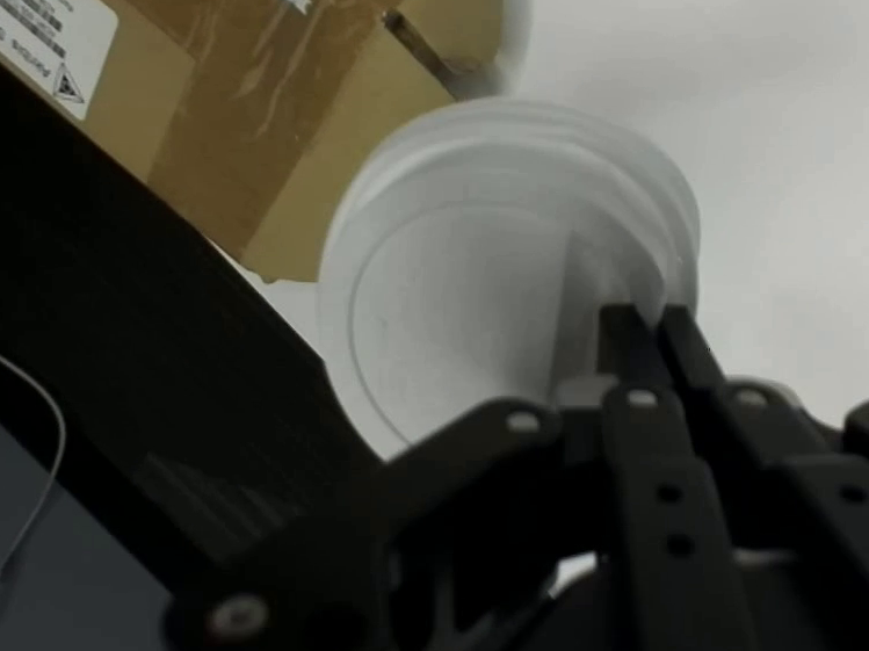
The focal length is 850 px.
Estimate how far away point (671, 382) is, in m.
0.14
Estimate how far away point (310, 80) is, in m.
0.28
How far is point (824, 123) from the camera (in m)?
0.29
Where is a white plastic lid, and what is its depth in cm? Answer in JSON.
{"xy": [514, 221], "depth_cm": 16.5}
